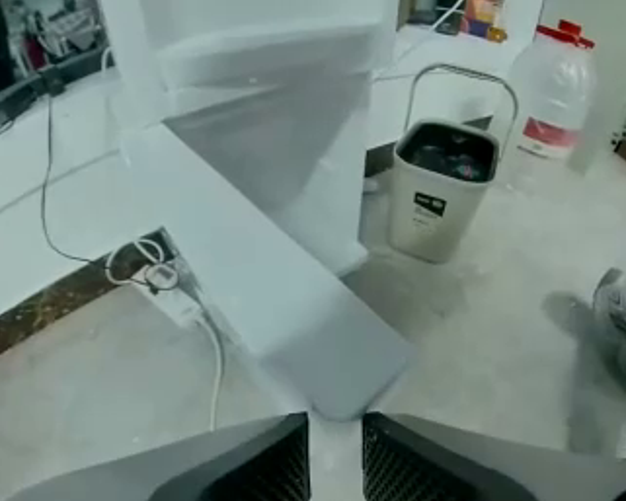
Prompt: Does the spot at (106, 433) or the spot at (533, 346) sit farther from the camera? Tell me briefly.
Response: Farther: the spot at (533, 346)

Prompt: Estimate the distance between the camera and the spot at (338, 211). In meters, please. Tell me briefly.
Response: It's 0.536m away.

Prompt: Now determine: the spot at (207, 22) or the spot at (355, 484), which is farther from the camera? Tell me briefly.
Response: The spot at (355, 484) is farther.

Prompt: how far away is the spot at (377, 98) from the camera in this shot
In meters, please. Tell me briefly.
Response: 0.712m.

